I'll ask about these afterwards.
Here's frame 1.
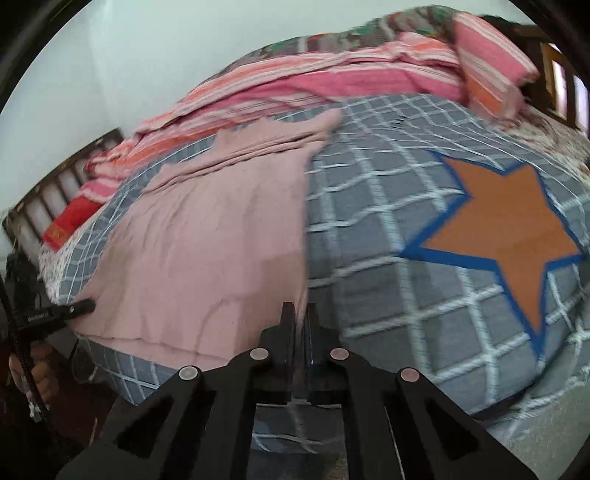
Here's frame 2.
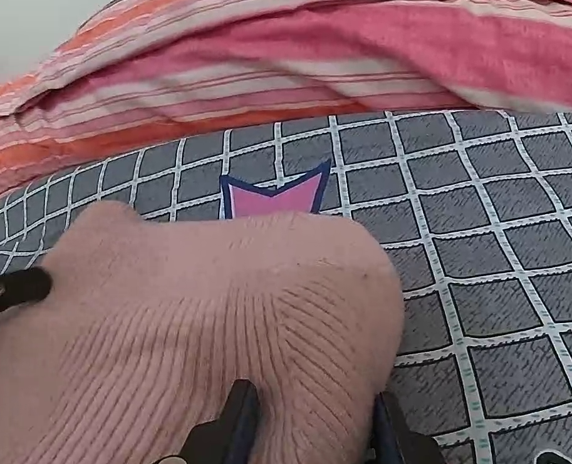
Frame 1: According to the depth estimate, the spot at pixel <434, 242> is 12.7 cm from the camera.
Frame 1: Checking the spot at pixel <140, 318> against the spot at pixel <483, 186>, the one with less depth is the spot at pixel <483, 186>.
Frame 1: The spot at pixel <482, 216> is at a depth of 12.1 cm.
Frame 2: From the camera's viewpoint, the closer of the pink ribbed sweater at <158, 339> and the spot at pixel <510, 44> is the pink ribbed sweater at <158, 339>.
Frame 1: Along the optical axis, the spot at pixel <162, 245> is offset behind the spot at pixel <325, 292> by 7.4 cm.
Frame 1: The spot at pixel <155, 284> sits 17.0 cm from the camera.
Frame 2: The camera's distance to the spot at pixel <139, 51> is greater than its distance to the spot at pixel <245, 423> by 26.3 cm.
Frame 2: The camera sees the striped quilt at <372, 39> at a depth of 27.9 cm.
